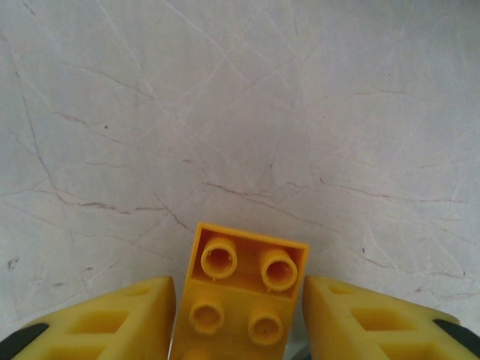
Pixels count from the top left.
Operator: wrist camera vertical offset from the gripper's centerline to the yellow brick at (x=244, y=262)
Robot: up 14 mm
